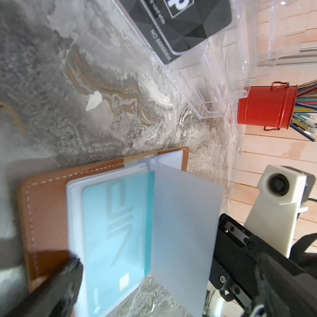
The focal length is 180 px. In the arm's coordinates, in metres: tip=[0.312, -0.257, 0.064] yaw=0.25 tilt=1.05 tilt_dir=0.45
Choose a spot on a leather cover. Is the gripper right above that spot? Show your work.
Leather cover: at (45, 208)
Spot straight below the gripper: (109, 239)
Error right in the image ≈ -0.030 m
Error up in the image ≈ 0.035 m
Image right, in the arm's axes = (cos(yaw), sin(yaw)) = (cos(0.25), sin(0.25)) = (0.969, 0.247)
Image up, in the arm's axes = (-sin(yaw), cos(yaw)) = (-0.247, 0.969)
Move = error right * image right + error up * image up = -0.030 * (0.969, 0.247) + 0.035 * (-0.247, 0.969) = (-0.038, 0.027) m
Goal = tip + move = (0.312, -0.257) + (-0.038, 0.027) = (0.274, -0.230) m
Distance to move = sqrt((-0.038)^2 + 0.027^2) = 0.047 m
Lined up (within 0.02 m)? 0.047 >= 0.02, so no
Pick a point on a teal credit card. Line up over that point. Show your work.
Teal credit card: at (111, 233)
Spot straight below the gripper: (109, 239)
Error right in the image ≈ 0.002 m
Error up in the image ≈ 0.004 m
Image right, in the arm's axes = (cos(yaw), sin(yaw)) = (cos(0.25), sin(0.25)) = (0.969, 0.247)
Image up, in the arm's axes = (-sin(yaw), cos(yaw)) = (-0.247, 0.969)
Move = error right * image right + error up * image up = 0.002 * (0.969, 0.247) + 0.004 * (-0.247, 0.969) = (0.001, 0.004) m
Goal = tip + move = (0.312, -0.257) + (0.001, 0.004) = (0.313, -0.253) m
Distance to move = sqrt(0.001^2 + 0.004^2) = 0.004 m
Lined up before the move (within 0.02 m)? 0.004 < 0.02, so yes
